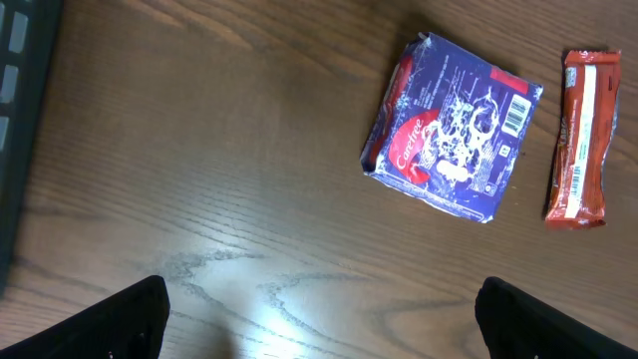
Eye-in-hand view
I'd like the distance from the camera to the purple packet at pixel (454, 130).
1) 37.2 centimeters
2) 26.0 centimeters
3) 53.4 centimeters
2) 26.0 centimeters
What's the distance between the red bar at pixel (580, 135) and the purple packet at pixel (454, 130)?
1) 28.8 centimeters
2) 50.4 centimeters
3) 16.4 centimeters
3) 16.4 centimeters
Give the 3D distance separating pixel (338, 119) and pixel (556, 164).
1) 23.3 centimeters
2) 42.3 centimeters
1) 23.3 centimeters
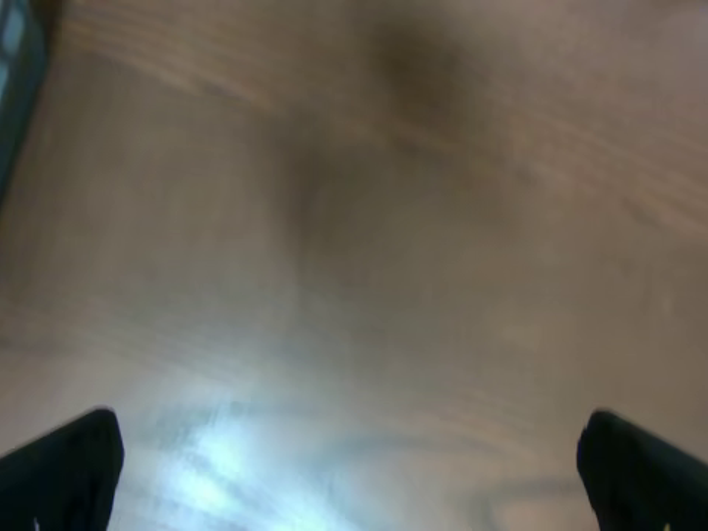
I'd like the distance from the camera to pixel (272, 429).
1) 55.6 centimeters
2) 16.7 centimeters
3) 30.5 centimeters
3) 30.5 centimeters
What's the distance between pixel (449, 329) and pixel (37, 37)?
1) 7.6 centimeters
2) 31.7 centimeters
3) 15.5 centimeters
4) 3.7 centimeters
2) 31.7 centimeters
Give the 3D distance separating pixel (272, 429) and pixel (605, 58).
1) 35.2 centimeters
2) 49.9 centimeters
1) 35.2 centimeters
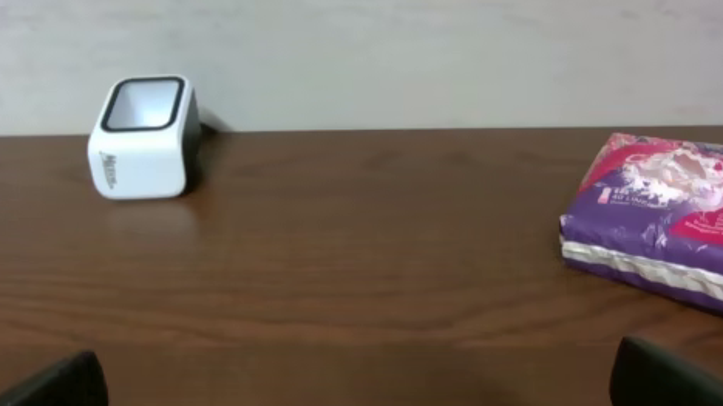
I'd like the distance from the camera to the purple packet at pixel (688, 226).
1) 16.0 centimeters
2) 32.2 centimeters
2) 32.2 centimeters
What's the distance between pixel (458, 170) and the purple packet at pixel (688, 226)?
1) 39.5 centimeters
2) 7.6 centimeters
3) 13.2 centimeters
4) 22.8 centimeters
4) 22.8 centimeters
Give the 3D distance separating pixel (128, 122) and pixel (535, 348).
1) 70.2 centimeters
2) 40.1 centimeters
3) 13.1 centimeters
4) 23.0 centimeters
2) 40.1 centimeters
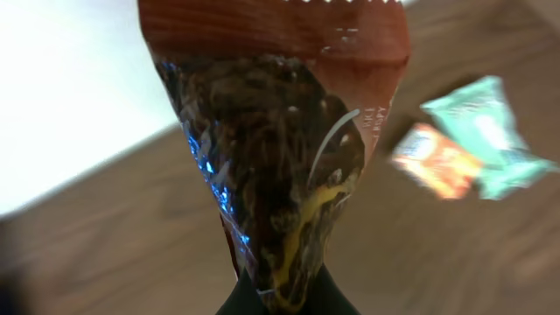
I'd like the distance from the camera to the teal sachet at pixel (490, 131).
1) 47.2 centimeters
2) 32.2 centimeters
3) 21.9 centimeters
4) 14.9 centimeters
2) 32.2 centimeters
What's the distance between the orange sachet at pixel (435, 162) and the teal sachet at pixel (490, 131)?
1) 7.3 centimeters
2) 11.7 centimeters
1) 7.3 centimeters
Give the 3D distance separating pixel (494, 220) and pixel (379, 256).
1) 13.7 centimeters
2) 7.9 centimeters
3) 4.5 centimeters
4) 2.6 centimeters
1) 13.7 centimeters
